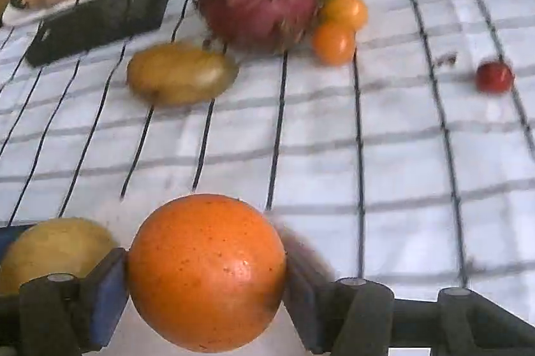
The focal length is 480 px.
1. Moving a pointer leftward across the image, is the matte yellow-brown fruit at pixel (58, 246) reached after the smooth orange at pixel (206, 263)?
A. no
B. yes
B. yes
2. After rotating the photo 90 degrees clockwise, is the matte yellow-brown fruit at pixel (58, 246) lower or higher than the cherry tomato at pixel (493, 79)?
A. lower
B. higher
B. higher
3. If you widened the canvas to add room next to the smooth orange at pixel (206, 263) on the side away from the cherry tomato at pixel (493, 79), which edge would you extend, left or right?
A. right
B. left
B. left
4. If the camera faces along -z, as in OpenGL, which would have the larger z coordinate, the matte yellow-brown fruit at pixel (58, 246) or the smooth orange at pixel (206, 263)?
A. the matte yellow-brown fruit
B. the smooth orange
B. the smooth orange
